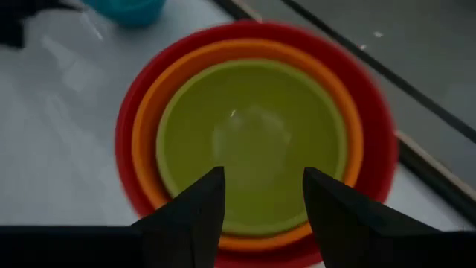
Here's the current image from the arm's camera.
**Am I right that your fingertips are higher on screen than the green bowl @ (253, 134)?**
No

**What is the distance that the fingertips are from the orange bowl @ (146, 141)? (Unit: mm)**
About 167mm

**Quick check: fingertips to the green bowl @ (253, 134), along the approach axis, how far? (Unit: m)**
About 0.180m

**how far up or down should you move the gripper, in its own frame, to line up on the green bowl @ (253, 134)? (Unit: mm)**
Down by 47mm

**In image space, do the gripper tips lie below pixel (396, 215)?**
No

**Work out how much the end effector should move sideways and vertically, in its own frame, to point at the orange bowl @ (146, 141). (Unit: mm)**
Left by 103mm and down by 35mm

